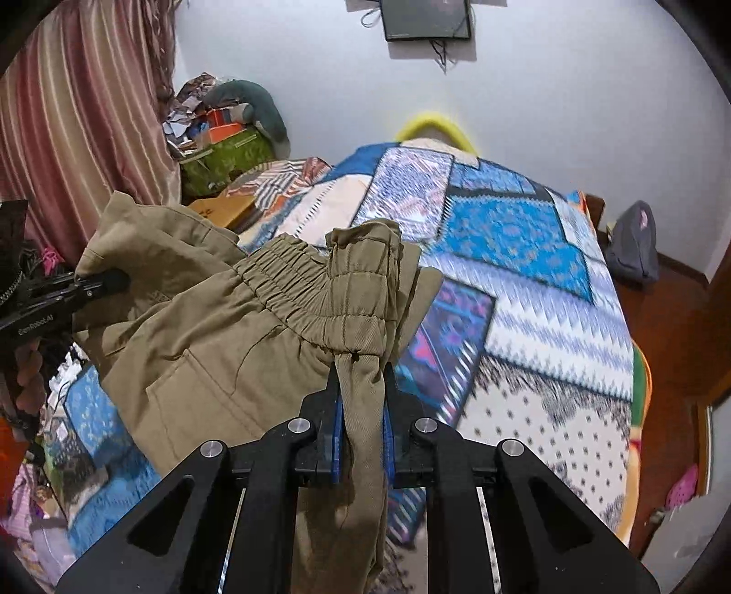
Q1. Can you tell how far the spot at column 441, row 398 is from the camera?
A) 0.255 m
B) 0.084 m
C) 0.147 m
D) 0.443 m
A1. A

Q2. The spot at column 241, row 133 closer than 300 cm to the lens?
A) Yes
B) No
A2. A

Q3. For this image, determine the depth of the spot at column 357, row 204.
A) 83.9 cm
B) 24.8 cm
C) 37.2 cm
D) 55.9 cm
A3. D

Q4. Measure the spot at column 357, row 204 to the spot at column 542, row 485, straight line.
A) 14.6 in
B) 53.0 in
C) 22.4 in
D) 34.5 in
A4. C

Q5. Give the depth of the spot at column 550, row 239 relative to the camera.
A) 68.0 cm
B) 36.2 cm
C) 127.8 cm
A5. B

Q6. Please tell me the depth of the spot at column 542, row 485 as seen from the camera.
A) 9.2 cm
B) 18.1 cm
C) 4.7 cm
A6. C

